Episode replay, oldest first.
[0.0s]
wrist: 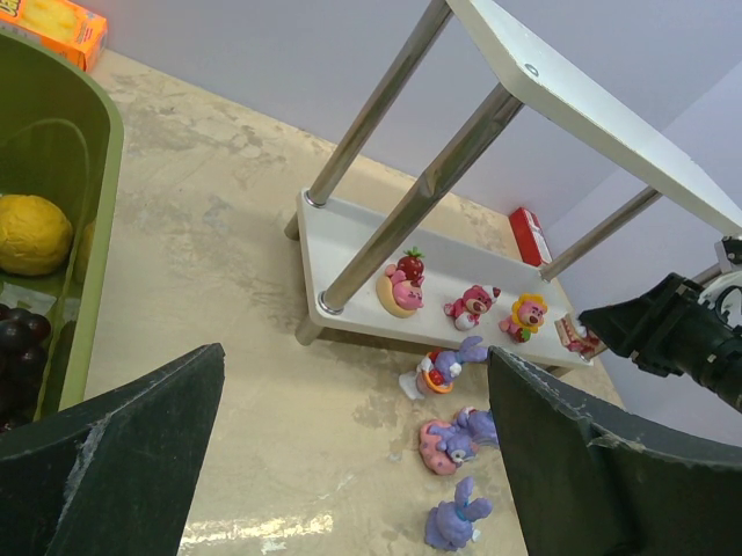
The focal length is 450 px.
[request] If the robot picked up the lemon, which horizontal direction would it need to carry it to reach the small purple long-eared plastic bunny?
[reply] right
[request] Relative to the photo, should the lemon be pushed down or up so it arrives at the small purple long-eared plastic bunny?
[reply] down
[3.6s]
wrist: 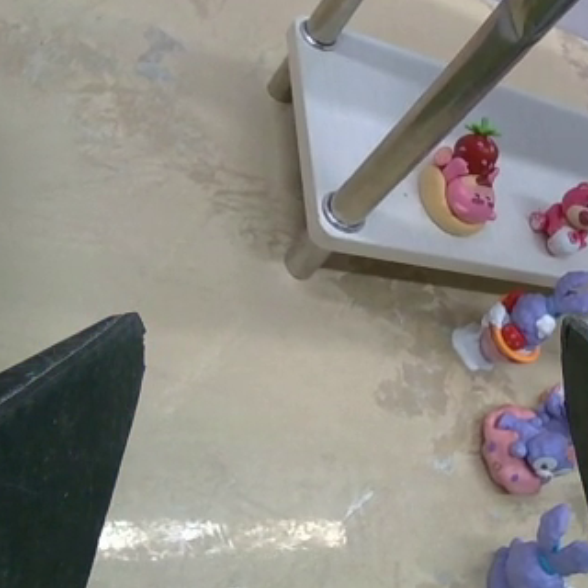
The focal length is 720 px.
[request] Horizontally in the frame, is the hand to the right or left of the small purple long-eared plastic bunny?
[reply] left
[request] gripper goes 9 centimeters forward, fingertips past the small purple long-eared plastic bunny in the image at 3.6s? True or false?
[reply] true
